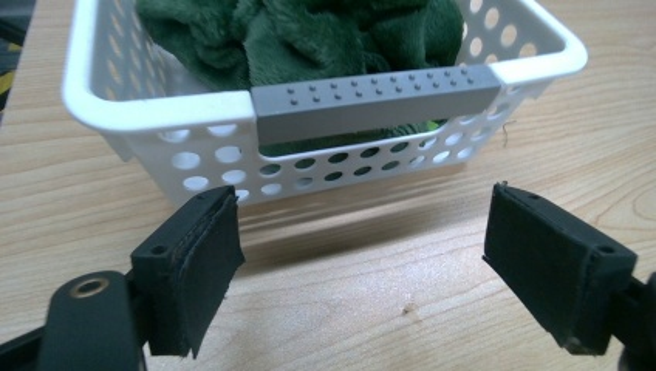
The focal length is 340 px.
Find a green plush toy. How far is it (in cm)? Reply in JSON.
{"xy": [246, 42], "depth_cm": 12.7}
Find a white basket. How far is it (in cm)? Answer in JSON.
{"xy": [181, 127], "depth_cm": 8.8}
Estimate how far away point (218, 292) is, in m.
0.08
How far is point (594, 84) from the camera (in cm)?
24.3
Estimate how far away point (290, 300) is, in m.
0.14
